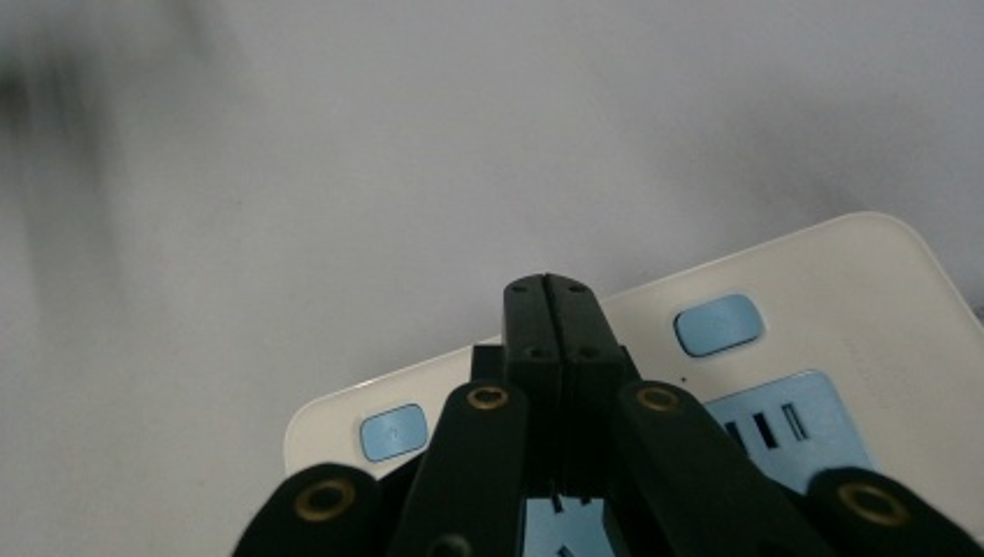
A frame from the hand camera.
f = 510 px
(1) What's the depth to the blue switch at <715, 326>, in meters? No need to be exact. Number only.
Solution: 0.12
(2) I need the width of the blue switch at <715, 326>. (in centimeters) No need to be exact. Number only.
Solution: 1
